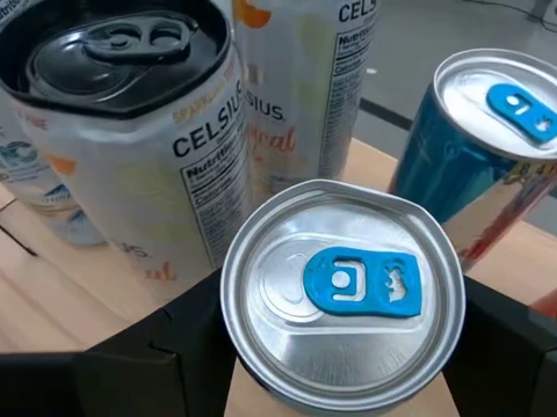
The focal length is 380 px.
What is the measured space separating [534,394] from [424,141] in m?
0.086

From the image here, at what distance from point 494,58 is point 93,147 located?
0.423 ft

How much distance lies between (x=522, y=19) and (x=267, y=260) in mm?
2582

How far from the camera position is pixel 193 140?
9.4cm

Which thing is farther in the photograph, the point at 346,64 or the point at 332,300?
the point at 346,64

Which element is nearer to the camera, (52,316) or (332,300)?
(332,300)

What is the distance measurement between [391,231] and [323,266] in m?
0.020

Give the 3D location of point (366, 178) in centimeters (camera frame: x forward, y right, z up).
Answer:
(27.1, 6.4, 2.2)

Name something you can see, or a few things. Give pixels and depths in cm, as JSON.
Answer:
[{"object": "can", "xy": [341, 298], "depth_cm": 8.1}, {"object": "tall cans", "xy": [131, 138], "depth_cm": 8.8}]

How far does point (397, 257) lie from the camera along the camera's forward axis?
8.4 cm

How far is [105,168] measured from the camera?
0.302 ft

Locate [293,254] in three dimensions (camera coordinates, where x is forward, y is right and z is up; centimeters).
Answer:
(8.7, 0.3, -1.1)

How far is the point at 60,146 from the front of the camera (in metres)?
0.087

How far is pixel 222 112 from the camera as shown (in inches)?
3.77

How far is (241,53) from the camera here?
0.483 ft

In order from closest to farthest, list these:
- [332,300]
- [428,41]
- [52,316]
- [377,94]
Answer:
[332,300] → [52,316] → [377,94] → [428,41]

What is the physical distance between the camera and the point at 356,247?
0.285 ft

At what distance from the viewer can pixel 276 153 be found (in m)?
0.181
